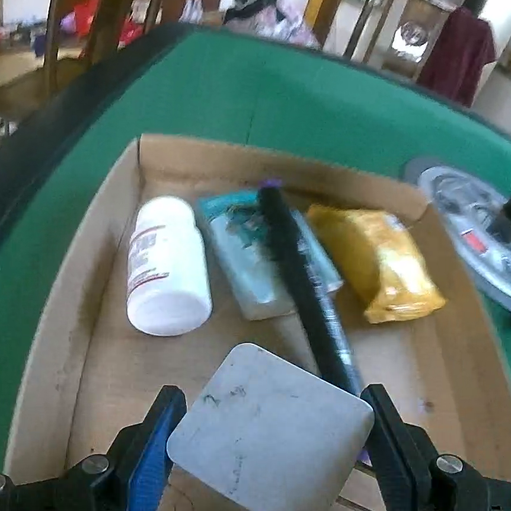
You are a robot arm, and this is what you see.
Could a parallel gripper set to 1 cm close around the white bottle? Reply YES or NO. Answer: NO
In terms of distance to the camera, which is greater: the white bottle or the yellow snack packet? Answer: The yellow snack packet
